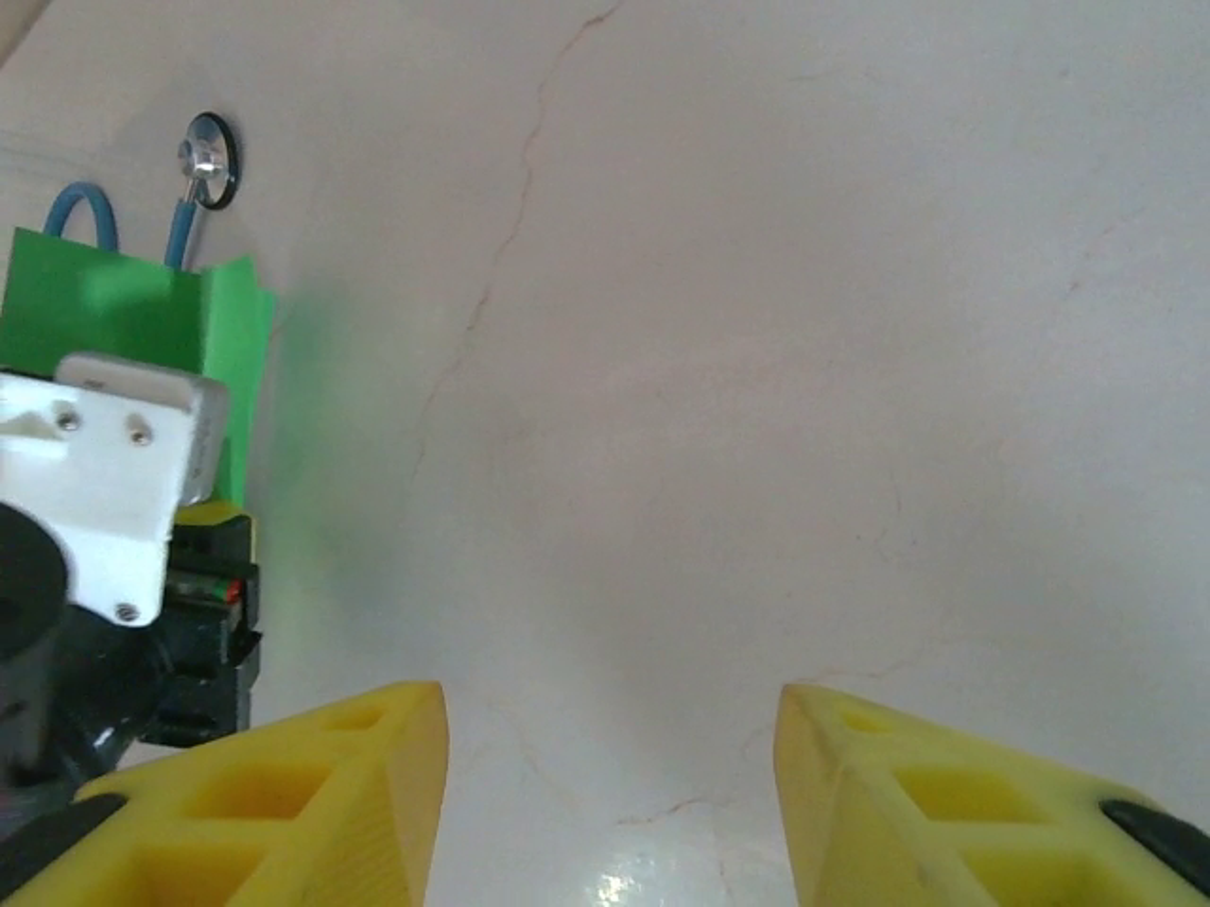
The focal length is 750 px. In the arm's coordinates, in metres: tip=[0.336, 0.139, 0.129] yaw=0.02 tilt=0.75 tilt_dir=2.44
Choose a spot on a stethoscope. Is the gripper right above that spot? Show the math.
Stethoscope: pixel (203, 159)
Where the gripper would land: (873, 586)
Gap right in the image ≈ -0.317 m
Gap up in the image ≈ 0.177 m
Image right, in the arm's axes = (cos(yaw), sin(yaw)) = (cos(0.02), sin(0.02)) = (1.000, 0.020)
Image up, in the arm's axes = (-sin(yaw), cos(yaw)) = (-0.020, 1.000)
Move = gap right × image right + gap up × image up = -0.317 × (1.000, 0.020) + 0.177 × (-0.020, 1.000) = (-0.321, 0.171) m
Target = tip + move = (0.336, 0.139) + (-0.321, 0.171) = (0.015, 0.310) m
Distance to move = √((-0.321)² + 0.171²) = 0.364 m
Lined up (within 0.02 m)? 0.364 ≥ 0.02, so no
